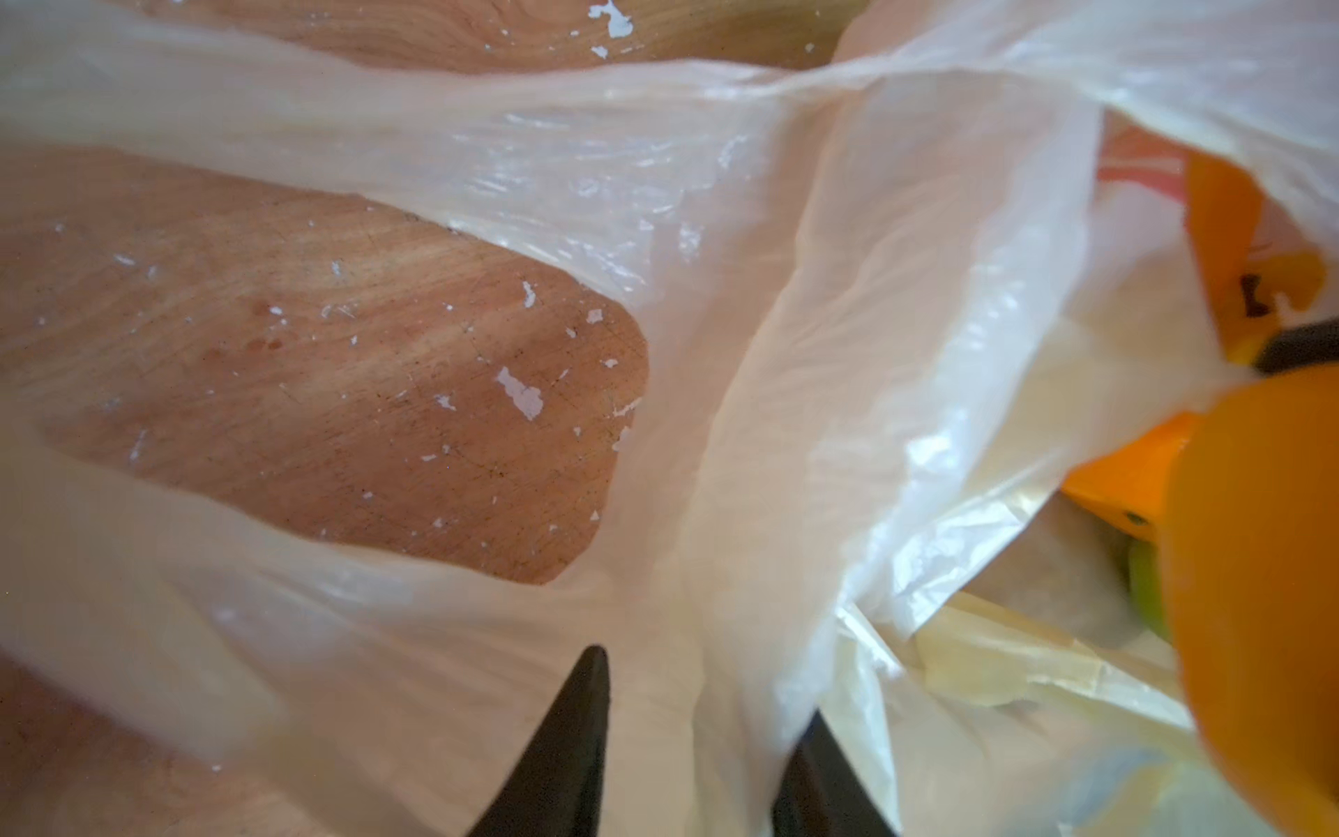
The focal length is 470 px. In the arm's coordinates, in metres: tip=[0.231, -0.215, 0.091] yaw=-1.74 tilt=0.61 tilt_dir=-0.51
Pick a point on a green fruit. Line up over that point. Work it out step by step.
Green fruit: pixel (1141, 582)
Where the gripper would land: (626, 577)
Error right in the picture ~ 0.193 m
Error up in the picture ~ -0.006 m
Picture right, in the arm's axes = (cos(yaw), sin(yaw)) = (cos(-1.74), sin(-1.74)) = (-0.168, -0.986)
Picture up, in the arm's axes = (-sin(yaw), cos(yaw)) = (0.986, -0.168)
Move = error right * picture right + error up * picture up = 0.193 * (-0.168, -0.986) + (-0.006) * (0.986, -0.168) = (-0.038, -0.189) m
New position = tip + move = (0.231, -0.215) + (-0.038, -0.189) = (0.193, -0.404) m
Distance to move = sqrt((-0.038)**2 + (-0.189)**2) = 0.193 m
Already lined up (within 0.02 m)? 0.193 >= 0.02, so no
